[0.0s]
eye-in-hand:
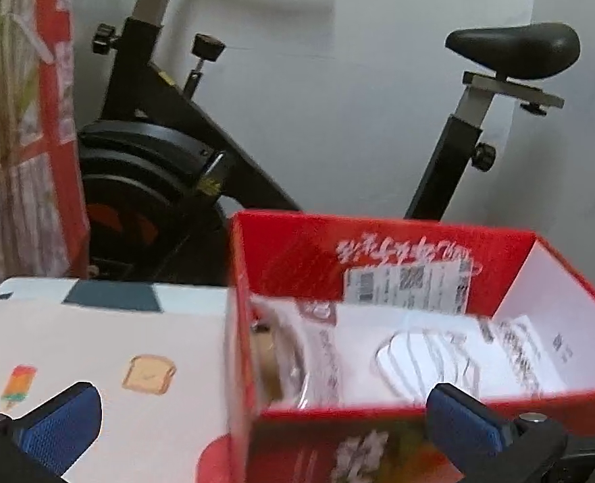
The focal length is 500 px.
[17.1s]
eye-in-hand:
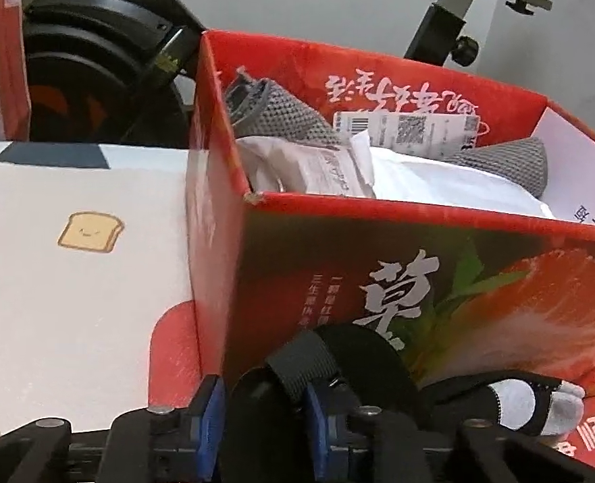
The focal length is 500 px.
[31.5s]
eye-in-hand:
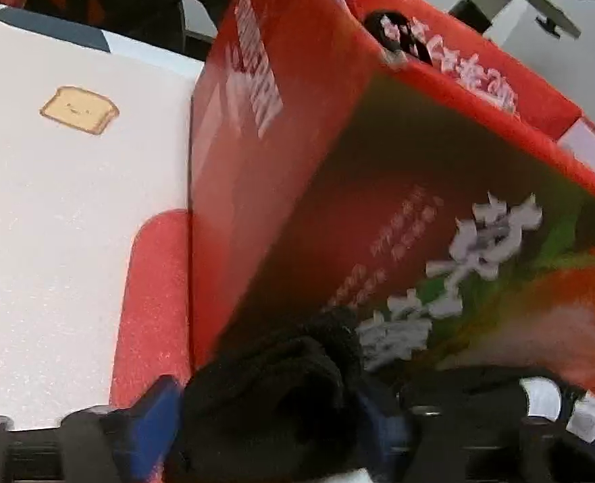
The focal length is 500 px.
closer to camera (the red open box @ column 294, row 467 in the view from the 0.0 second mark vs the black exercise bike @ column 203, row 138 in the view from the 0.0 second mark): red open box
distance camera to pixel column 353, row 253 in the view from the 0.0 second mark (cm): 45.8
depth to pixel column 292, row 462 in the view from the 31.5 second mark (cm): 14.2
